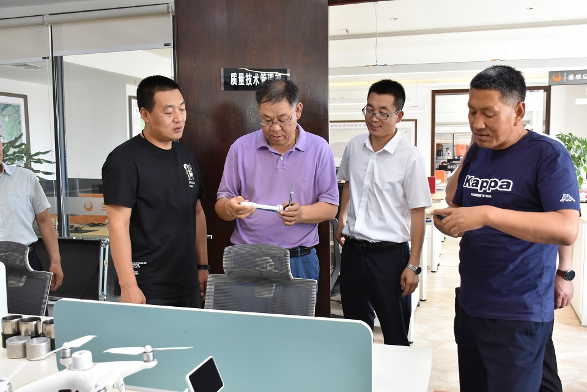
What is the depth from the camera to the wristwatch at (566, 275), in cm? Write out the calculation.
Opposite edges: (555, 274), (575, 275)
True size parallel to the image plane ≈ 8.6 cm
Size in the image = √((575 − 555)² + (275 − 274)²) = 20 px
Focal length ≈ 550 px
Distance from the camera = focal length × true size / size in the image = 550 × 8.6 / 20 = 236.5 cm
